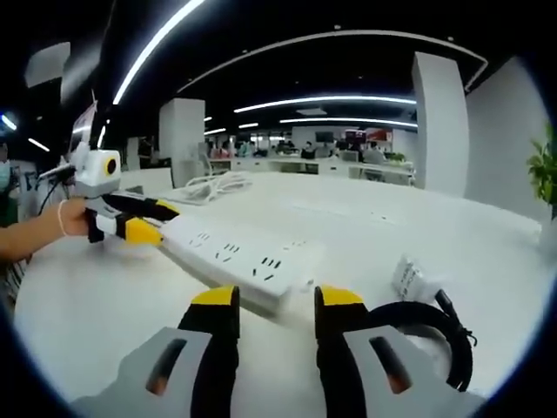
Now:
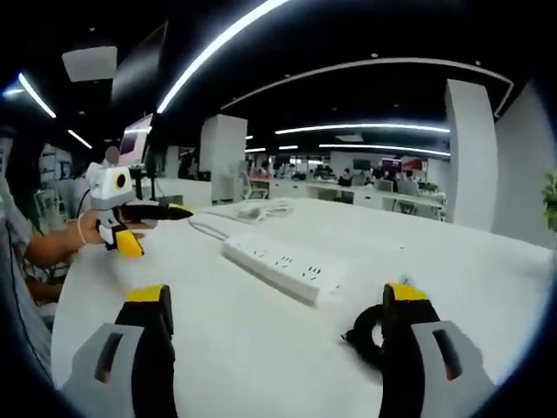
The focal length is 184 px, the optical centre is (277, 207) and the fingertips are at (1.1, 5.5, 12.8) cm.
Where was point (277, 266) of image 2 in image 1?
[217, 260]
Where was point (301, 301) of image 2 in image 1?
[255, 312]
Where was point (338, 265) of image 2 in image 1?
[307, 249]
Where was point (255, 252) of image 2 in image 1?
[191, 242]
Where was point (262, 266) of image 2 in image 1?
[196, 260]
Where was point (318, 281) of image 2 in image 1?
[278, 281]
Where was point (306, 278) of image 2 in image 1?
[259, 277]
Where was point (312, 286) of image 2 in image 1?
[267, 289]
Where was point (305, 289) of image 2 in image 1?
[258, 295]
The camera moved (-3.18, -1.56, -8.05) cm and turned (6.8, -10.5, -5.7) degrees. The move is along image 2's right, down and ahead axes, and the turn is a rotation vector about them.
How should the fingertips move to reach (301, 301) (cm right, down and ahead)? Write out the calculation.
In image 1: (255, 312)
Lens distortion: large, but it mostly cancels out here
Corrected for the turn = (255, 312) rotated by (-6.8, 10.5, 5.7) degrees = (276, 341)
Parallax in y = 341 - 301 = 40 px
Pixels from centre = 341 - 207 = 134 px
Depth = (focal length * move down - pixels from centre * move ahead) / parallax = (184 * (-1.56) - 134 * (-8.05)) / 40 = (-287.04 - (-1078.7)) / 40 = 791.66 / 40 = 19.8 cm
Right of the camera: about 2.9 cm
Down from the camera: about 11.2 cm
Offset = (right, down, depth) - fingertips = (2.9, 11.2, 19.8) - (1.1, 5.5, 12.8) = (1.8, 5.7, 7.0) cm
Is that point where the fingertips would close? no
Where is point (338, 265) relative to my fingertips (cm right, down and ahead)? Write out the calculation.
In image 1: (307, 249)
Lens distortion: too large to triangulate
Estimated depth: about 24.2 cm
Right of the camera: about 8.6 cm
Down from the camera: about 8.1 cm
Offset = (right, down, depth) - fingertips = (8.6, 8.1, 24.2) - (1.1, 5.5, 12.8) = (7.5, 2.6, 11.4) cm
Is that point where the fingertips would close? no
